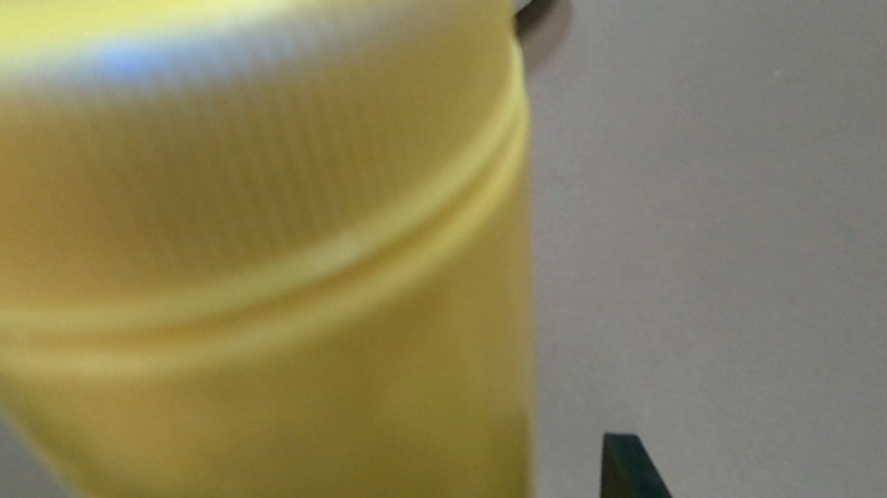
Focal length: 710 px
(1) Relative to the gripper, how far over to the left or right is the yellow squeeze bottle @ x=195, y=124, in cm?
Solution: About 1.7 centimeters left, I think.
